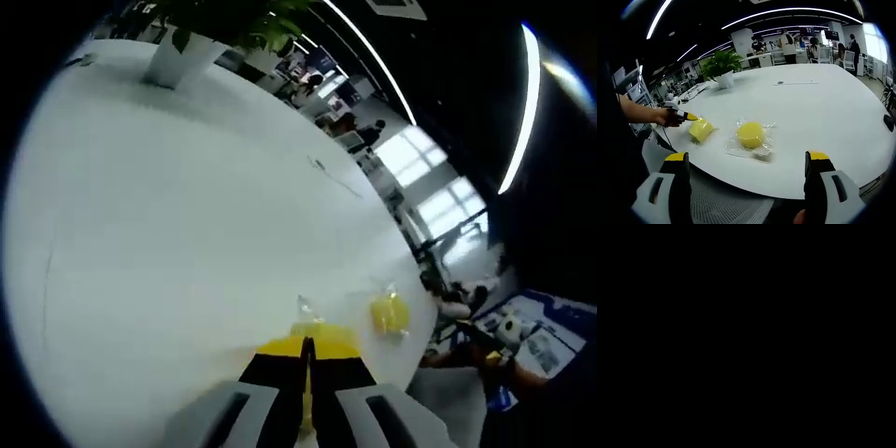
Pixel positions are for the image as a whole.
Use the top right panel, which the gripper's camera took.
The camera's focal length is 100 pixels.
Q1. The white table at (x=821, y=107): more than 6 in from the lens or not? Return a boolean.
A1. true

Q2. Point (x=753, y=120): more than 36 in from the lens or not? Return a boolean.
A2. false

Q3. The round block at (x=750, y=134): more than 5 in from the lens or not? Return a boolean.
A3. true

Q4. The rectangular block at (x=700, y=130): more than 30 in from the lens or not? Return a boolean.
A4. false

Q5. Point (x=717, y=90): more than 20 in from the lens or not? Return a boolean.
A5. true

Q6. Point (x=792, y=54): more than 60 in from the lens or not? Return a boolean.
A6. true

